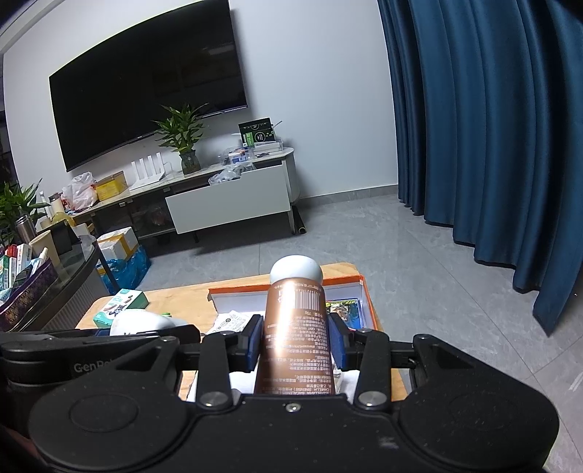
The spot at (218, 231) vs the spot at (195, 82), which is nearer the lens?
the spot at (195, 82)

So how far away from us is the spot at (485, 169) in this picture in inches?
roughly 33.1 inches

What's the depth of the spot at (521, 325) in this frame in inches?
roughly 26.2 inches

